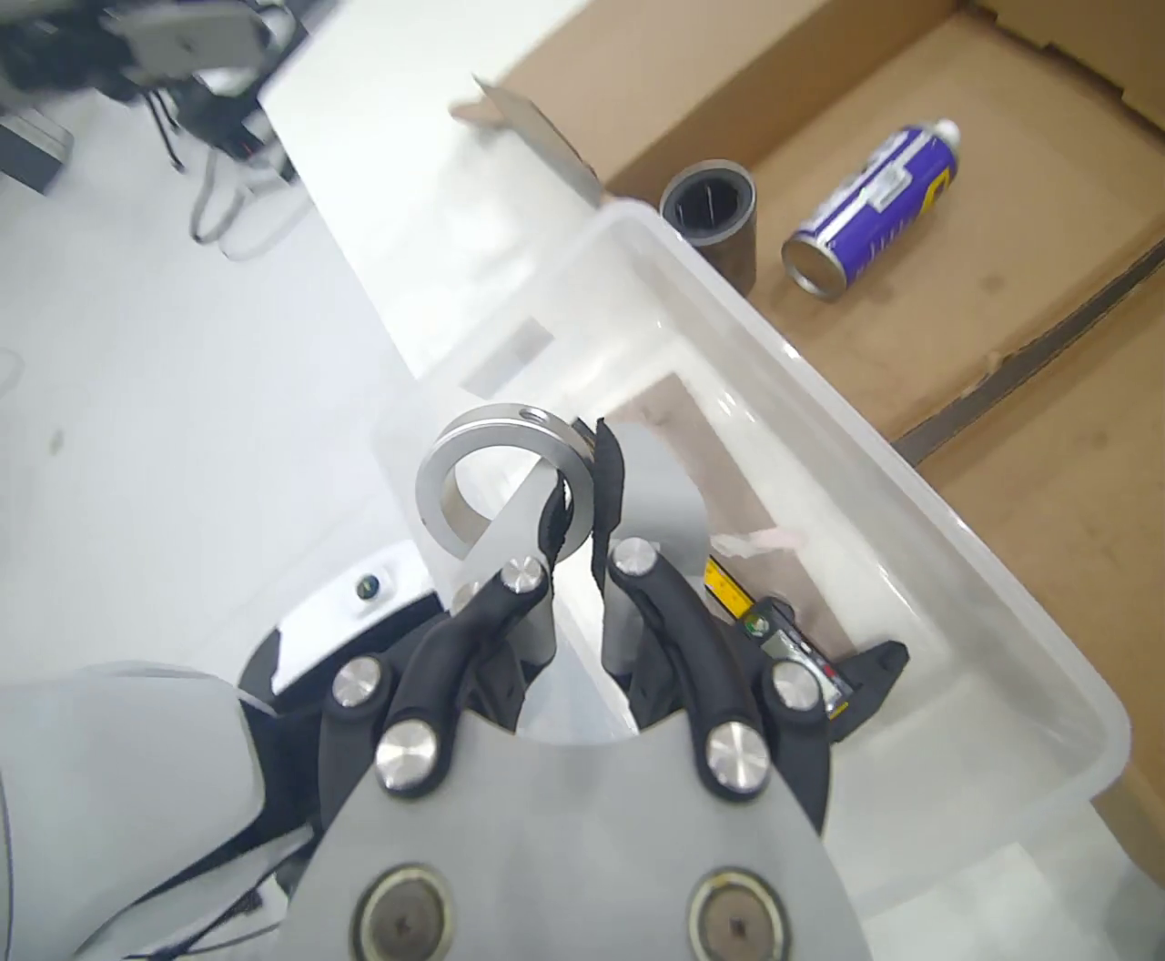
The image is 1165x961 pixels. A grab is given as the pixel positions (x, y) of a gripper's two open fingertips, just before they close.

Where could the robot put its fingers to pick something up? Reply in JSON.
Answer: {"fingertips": [[809, 201], [912, 269]]}

